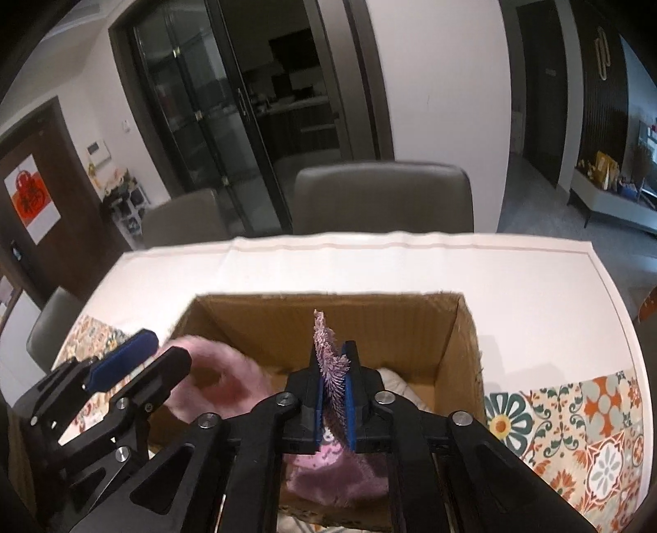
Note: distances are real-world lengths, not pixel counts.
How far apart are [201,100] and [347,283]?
4.981ft

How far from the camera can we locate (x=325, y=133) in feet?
8.979

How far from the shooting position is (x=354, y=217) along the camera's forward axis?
0.494m

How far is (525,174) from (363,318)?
2895 millimetres

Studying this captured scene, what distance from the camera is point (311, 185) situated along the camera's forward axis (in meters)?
0.492

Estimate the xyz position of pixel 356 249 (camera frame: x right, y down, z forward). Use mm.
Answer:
(43, -59, 445)

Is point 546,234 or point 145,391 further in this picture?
point 546,234

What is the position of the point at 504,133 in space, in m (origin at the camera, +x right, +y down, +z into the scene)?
(0.791, -0.689, 0.813)

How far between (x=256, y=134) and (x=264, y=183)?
320mm

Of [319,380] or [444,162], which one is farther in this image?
[444,162]

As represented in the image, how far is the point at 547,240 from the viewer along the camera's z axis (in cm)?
35.4

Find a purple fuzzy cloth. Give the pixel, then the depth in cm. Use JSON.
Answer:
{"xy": [331, 361], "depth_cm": 9.9}

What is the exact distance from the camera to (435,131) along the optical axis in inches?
36.57

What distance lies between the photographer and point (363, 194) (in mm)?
469

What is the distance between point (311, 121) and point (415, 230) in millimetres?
2927

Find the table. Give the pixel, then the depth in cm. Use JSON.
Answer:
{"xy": [534, 295], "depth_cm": 29.5}

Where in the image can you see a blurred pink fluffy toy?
(218, 386)

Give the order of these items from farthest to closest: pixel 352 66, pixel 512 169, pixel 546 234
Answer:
pixel 512 169 → pixel 546 234 → pixel 352 66

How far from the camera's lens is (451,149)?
96.8cm

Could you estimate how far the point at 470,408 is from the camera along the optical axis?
11.5cm

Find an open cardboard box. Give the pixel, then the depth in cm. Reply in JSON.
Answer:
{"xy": [329, 300], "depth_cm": 18.3}
